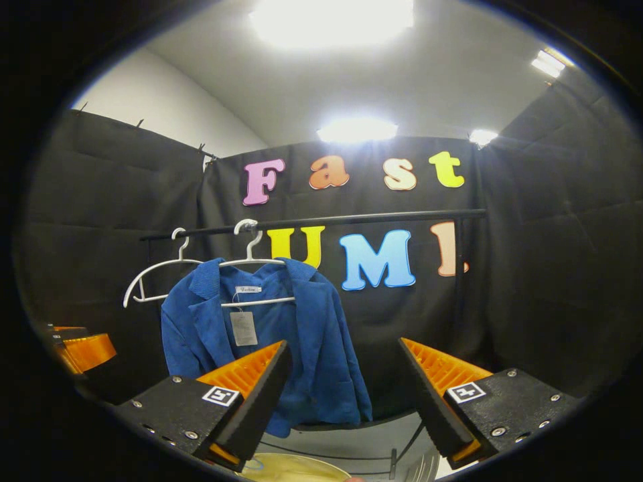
- camera to the point at (251, 346) distance pls
Report lengths in mm. Write numbers in words.
- three hundred ninety-nine millimetres
- camera to the jacket at (308, 334) distance pls
Report lengths in mm. Write numbers in words.
- four hundred thirty-one millimetres
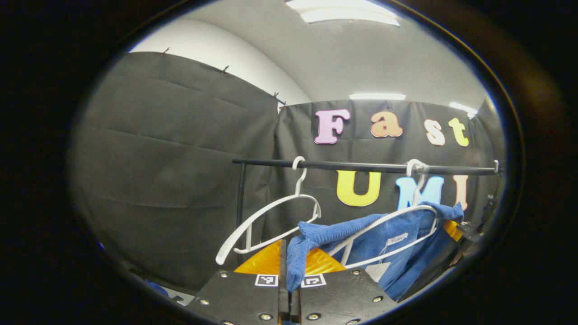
- camera to the point at (270, 95) distance pls
Report lengths in mm. Write numbers in words.
- one thousand four hundred thirty-one millimetres
- camera to the black rail at (361, 167) distance pls
Report lengths in mm. Write numbers in words.
- two hundred forty-six millimetres
